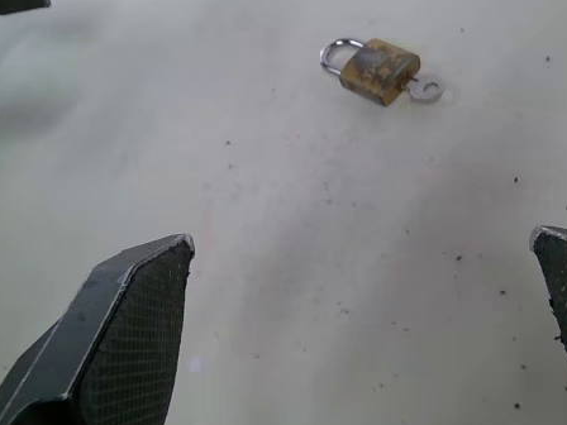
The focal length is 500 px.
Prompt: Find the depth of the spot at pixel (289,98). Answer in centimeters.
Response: 18.4 cm

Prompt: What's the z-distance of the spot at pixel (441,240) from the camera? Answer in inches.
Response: 5.3 in

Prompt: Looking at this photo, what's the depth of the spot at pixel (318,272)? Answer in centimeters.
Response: 14.3 cm

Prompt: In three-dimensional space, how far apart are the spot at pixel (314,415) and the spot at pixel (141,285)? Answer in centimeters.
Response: 6.5 cm

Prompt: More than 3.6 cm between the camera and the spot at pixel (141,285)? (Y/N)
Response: Y

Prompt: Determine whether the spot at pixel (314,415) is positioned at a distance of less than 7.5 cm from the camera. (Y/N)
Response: N

